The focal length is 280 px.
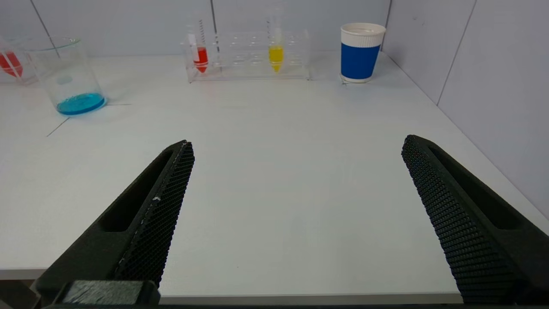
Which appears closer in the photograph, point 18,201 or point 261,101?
point 18,201

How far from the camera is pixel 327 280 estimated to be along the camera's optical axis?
0.226 m

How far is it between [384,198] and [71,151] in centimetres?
40.2

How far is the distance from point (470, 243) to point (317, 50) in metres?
0.666

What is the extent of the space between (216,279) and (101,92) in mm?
412

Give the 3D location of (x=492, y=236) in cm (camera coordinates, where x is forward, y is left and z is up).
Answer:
(7.3, -5.7, -2.1)

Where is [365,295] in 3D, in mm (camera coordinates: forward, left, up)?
(215, -69, -106)

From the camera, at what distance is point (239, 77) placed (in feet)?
1.803

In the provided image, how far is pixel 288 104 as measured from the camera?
46.4cm

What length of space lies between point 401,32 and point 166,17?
0.519 meters

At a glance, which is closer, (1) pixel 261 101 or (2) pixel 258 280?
(2) pixel 258 280

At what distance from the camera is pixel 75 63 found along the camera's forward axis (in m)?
0.415

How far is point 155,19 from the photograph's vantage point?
638 mm

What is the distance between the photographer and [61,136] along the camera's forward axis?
1.321ft

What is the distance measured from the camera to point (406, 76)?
551 millimetres

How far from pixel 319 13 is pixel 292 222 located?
53.6cm

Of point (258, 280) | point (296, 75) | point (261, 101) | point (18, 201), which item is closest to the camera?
point (258, 280)

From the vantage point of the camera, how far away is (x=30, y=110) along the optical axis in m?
0.470

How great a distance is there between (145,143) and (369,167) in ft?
0.978

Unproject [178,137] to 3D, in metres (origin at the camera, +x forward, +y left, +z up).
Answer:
(0.394, 0.139, 0.028)

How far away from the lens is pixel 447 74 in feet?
1.393

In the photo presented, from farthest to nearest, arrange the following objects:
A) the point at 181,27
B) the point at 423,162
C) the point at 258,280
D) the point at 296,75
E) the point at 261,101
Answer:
the point at 181,27 → the point at 296,75 → the point at 261,101 → the point at 258,280 → the point at 423,162

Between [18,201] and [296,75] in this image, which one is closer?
[18,201]
